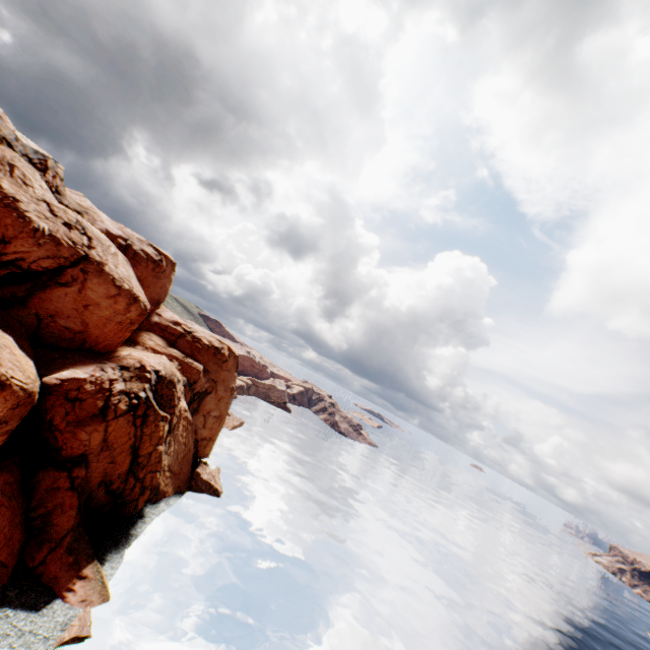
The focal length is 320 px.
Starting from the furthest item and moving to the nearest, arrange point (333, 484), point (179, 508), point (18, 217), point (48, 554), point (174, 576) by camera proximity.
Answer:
point (333, 484) > point (179, 508) > point (174, 576) > point (18, 217) > point (48, 554)

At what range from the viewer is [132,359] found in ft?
118

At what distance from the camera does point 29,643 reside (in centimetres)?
2095

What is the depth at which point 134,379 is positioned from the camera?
34.2 metres

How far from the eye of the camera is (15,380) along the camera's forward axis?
23656 mm

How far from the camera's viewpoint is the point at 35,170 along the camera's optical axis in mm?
33312

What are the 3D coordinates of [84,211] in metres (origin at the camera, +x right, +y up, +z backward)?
(-28.41, 13.39, -38.44)

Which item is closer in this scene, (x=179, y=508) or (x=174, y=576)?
(x=174, y=576)

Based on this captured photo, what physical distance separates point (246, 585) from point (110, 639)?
14.2 metres

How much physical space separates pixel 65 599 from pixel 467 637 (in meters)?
51.2

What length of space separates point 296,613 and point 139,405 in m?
27.7

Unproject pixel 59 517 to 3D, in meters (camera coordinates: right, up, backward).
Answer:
(-21.62, -15.67, -26.45)

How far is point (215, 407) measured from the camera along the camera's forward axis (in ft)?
188

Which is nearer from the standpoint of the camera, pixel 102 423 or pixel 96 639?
pixel 96 639

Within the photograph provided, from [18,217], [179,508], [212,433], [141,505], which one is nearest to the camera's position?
[18,217]

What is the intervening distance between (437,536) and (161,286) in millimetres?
83210

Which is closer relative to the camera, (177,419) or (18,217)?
(18,217)

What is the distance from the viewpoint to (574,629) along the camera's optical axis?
6756cm

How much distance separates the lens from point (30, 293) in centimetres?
3111

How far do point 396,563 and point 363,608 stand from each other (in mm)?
18384

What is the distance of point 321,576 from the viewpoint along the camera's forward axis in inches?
1686

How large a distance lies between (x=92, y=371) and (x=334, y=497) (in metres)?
57.3

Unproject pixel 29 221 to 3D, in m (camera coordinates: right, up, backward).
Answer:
(-26.41, 9.23, -29.09)
